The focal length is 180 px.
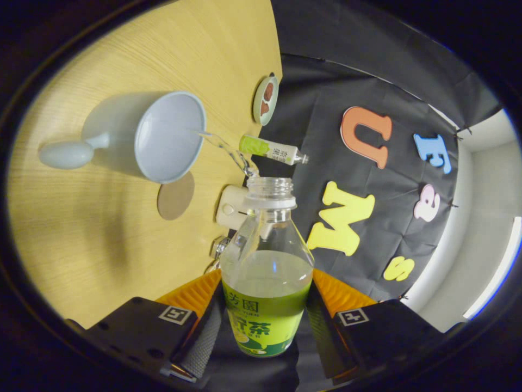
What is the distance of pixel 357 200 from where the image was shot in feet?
2.436

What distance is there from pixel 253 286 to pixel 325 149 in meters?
0.751

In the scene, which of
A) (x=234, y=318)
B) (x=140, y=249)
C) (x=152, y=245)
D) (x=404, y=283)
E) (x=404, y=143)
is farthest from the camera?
(x=404, y=283)

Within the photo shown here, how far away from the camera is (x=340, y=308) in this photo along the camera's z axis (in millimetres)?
70

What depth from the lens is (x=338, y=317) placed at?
0.059m

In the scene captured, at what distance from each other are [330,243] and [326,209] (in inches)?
7.88

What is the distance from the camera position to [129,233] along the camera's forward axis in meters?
0.197

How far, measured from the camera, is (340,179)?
0.734 m

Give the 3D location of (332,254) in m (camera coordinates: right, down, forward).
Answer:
(0.359, 0.342, 0.787)

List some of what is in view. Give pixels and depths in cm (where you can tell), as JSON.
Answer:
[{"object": "round brown coaster", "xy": [176, 196]}, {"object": "small tube", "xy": [273, 149], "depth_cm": 50.9}, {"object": "wooden table", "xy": [95, 240]}, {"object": "bottle", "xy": [266, 261], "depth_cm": 9.5}, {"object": "cup", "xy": [150, 136]}, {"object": "thin clear stream", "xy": [242, 162]}]

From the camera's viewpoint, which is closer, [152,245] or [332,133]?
[152,245]

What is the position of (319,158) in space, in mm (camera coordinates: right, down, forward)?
(255, -192, 725)

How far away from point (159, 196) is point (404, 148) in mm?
1079

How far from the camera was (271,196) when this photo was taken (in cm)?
10.4

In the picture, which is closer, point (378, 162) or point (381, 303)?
point (381, 303)

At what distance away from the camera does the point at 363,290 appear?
2.647 feet

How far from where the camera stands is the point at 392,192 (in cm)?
72.2

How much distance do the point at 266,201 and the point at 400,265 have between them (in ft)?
4.015
